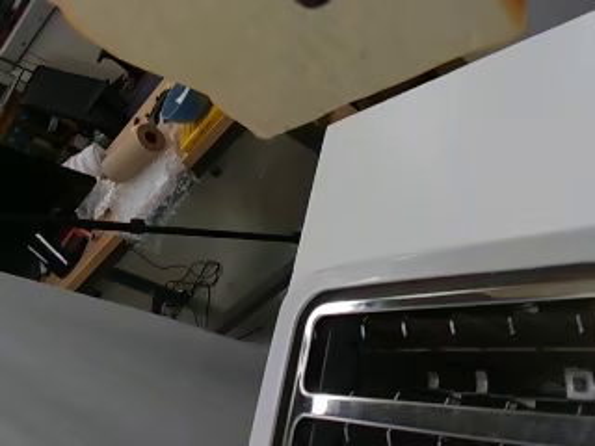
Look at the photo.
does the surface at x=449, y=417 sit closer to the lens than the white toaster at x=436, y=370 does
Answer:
yes
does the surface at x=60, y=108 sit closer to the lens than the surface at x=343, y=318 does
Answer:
no
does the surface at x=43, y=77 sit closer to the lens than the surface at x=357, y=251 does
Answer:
no
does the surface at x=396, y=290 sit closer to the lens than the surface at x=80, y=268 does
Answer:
yes
